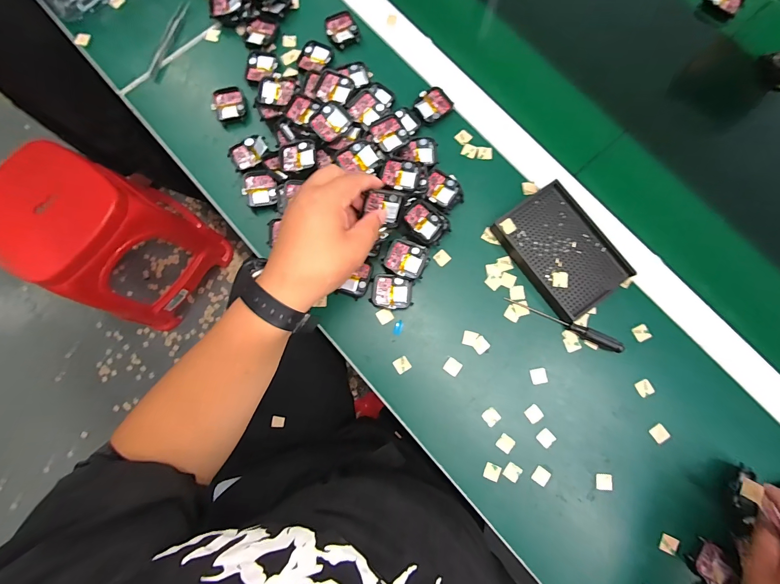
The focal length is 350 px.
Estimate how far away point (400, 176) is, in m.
0.38
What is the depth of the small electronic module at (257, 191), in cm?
40.6
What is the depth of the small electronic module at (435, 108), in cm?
43.0
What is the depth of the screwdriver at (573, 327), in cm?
38.3
